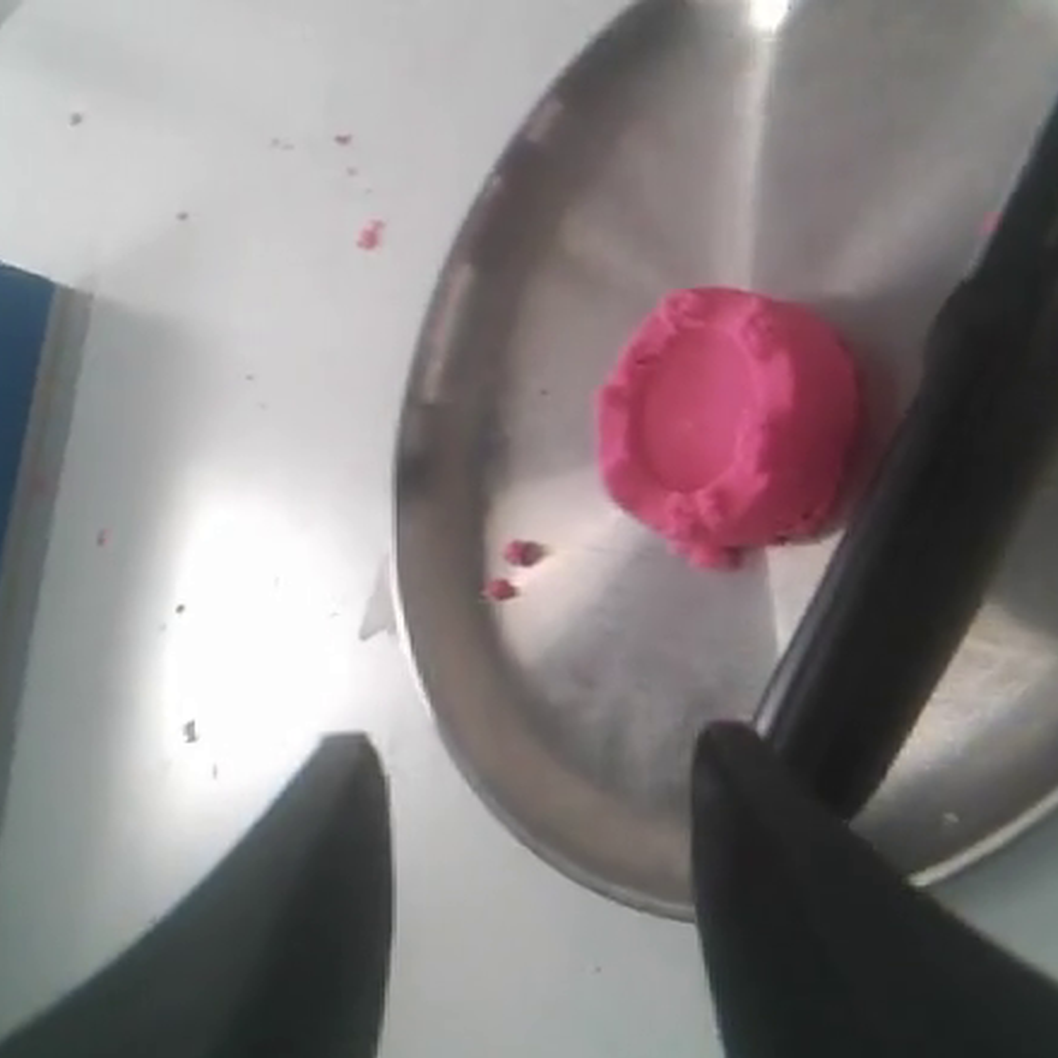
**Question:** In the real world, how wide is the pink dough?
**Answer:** 2.8 inches

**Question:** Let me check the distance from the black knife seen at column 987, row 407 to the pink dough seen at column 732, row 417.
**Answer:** 2.4 inches

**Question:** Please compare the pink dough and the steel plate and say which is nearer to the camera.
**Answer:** the pink dough

